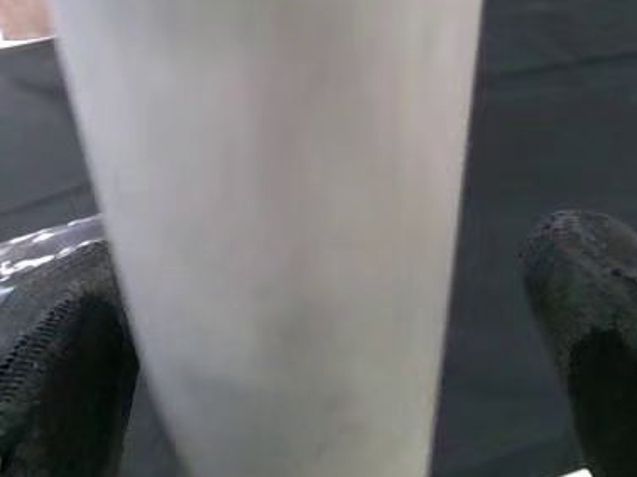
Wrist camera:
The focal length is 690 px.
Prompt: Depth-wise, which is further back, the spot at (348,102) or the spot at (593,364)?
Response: the spot at (593,364)

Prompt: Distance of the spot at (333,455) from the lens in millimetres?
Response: 78 mm

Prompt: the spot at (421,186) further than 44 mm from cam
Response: yes

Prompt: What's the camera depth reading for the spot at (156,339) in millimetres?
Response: 72 mm

